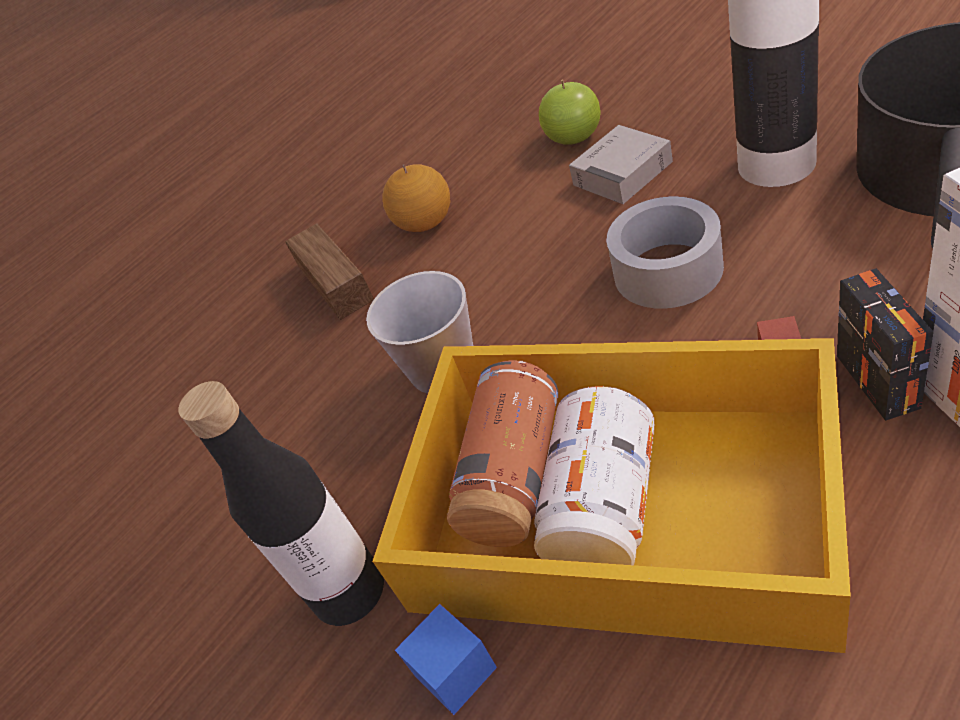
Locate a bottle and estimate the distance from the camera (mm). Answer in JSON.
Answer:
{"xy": [285, 510], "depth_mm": 542}

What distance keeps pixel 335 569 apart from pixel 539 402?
188mm

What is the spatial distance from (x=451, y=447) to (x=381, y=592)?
0.126 meters

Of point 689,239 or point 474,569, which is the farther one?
point 689,239

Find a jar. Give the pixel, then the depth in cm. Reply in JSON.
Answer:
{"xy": [595, 478], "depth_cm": 57.7}

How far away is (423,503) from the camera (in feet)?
2.094

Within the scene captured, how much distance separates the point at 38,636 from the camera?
27.95 inches

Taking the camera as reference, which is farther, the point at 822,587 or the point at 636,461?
the point at 636,461

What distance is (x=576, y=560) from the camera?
587 mm

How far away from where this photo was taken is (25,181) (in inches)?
52.23

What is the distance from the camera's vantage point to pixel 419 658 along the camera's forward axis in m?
0.559

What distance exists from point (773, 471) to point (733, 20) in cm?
40.3

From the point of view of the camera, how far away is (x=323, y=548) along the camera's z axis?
57.8 centimetres

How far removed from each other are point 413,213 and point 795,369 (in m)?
0.449

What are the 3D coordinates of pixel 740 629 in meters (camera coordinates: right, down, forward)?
(0.165, 0.171, 0.538)

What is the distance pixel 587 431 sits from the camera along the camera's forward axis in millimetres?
604

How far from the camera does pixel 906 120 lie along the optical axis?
0.716 m

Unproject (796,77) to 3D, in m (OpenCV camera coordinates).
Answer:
(0.285, -0.254, 0.765)

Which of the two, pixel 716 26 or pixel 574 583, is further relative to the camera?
pixel 716 26
